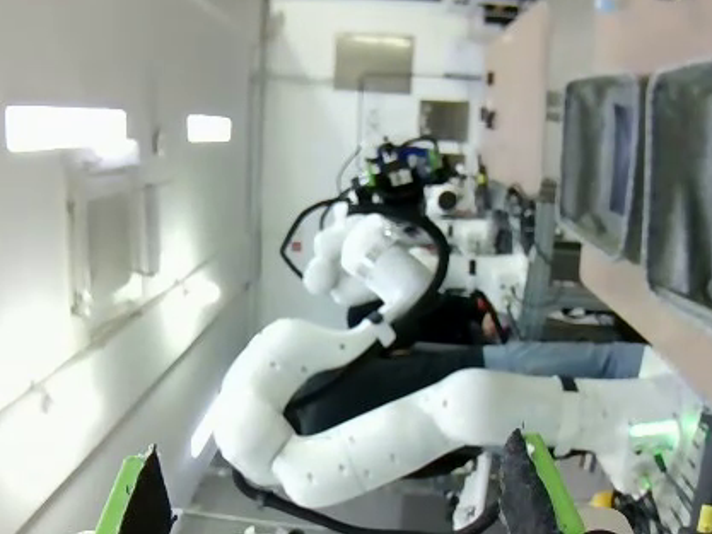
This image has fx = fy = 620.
is the spot at (639,248) further away than 0.4m from cam
Write 1 for yes and 0 for no. 1
What is the depth separation between the spot at (610,239) and the spot at (400,38), the farther of the two? [meters] 4.63m.
Distance of the spot at (581,108) from the lens? [meters] 0.89m.
Along the viewing direction, how far away is the spot at (156,191)? [meters] 3.43m.
